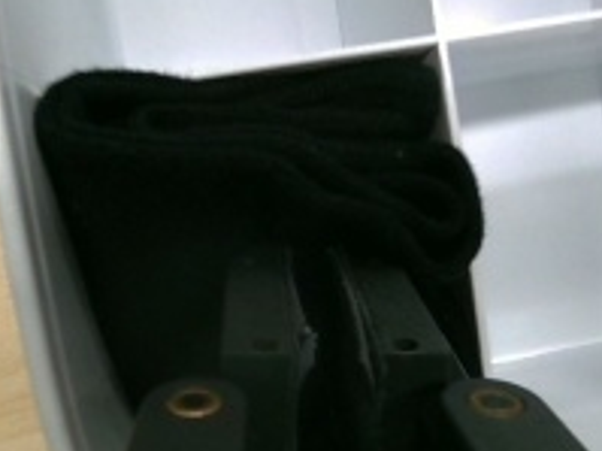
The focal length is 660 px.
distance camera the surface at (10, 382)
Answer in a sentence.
The estimated depth of the surface at (10, 382) from the camera is 147 mm.

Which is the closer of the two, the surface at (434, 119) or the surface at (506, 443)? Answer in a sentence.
From the camera's viewpoint, the closer of the surface at (434, 119) and the surface at (506, 443) is the surface at (506, 443).

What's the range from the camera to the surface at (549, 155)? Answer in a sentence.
The surface at (549, 155) lies at roughly 165 mm from the camera.

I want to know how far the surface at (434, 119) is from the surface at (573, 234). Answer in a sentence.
From the surface at (434, 119) to the surface at (573, 234) it is 90 mm.

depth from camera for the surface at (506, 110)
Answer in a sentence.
The distance between the lens and the surface at (506, 110) is 163 mm.

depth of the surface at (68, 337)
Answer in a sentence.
The image puts the surface at (68, 337) at a depth of 78 mm.

